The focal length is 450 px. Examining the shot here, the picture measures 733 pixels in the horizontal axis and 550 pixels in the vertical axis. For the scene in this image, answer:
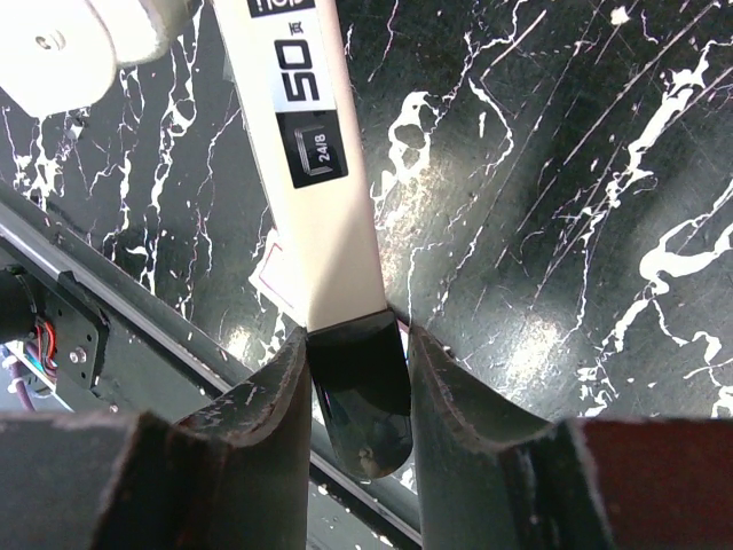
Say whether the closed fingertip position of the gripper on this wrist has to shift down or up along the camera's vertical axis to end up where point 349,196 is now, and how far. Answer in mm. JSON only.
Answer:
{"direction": "up", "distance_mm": 40}

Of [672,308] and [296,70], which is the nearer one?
[296,70]

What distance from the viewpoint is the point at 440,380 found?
0.310ft

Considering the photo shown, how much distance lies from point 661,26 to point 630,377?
0.474 feet

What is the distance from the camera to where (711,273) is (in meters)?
0.18

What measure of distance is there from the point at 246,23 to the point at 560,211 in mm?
154

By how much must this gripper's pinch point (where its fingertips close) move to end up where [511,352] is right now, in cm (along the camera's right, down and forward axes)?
(7.2, 1.7, 7.4)

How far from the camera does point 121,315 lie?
36.2cm

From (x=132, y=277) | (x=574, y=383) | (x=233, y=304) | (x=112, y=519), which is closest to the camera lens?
(x=112, y=519)

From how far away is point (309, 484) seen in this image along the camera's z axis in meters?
0.06

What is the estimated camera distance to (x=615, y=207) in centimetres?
19.0

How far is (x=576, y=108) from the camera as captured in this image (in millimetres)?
189

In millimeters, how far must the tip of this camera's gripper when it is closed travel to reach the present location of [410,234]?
98

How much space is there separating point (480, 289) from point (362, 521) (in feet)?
0.57

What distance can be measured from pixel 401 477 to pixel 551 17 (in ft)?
0.64

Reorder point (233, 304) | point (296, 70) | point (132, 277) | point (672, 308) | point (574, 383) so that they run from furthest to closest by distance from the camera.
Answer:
point (132, 277)
point (233, 304)
point (574, 383)
point (672, 308)
point (296, 70)

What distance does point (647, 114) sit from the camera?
0.584ft

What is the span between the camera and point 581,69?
185 mm

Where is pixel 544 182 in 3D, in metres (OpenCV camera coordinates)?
(0.078, -0.043, 0.200)

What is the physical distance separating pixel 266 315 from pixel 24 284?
0.25m

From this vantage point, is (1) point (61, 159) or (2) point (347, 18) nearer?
(2) point (347, 18)

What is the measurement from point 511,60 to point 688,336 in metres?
0.14

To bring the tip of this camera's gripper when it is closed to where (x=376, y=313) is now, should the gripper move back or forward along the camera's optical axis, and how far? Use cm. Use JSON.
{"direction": "back", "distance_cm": 2.5}

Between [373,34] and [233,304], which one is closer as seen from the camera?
[373,34]

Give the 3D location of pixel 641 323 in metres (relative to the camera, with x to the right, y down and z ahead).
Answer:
(0.118, 0.019, 0.194)

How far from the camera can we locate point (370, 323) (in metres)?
0.12

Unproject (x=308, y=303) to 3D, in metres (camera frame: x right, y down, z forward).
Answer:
(-0.016, 0.006, 0.119)
